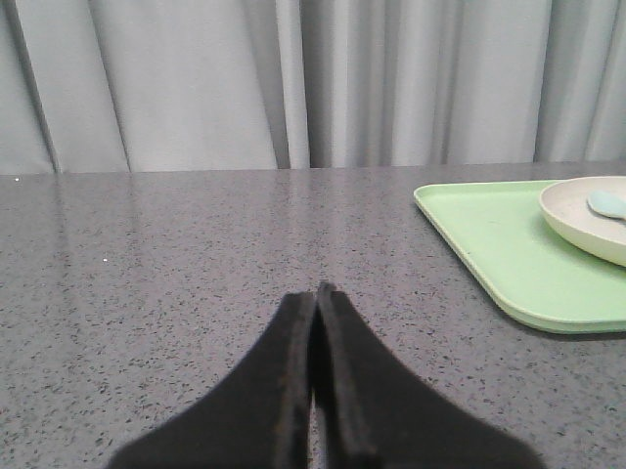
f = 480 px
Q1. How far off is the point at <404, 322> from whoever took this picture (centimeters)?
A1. Close to 29.1 cm.

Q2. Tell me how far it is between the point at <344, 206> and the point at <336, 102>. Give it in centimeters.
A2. ~18.9 cm

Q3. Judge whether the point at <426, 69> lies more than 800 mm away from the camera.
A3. No

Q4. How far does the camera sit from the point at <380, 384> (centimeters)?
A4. I'd estimate 7.5 cm.

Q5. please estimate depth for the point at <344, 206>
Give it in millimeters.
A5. Roughly 497 mm.

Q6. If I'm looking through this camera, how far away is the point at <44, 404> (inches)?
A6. Estimated at 9.2 in.

